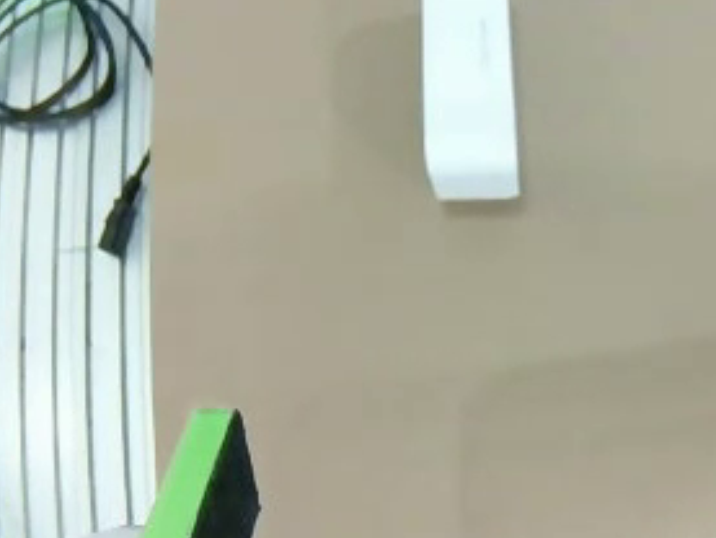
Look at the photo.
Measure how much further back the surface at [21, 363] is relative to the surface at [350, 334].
Approximately 18 centimeters.
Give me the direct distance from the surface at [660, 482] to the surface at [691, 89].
Approximately 23 centimeters.
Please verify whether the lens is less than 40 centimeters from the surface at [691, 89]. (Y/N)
N.
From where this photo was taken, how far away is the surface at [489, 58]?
Approximately 49 centimeters.
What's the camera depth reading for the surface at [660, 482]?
Approximately 49 centimeters.
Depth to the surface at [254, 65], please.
Approximately 60 centimeters.
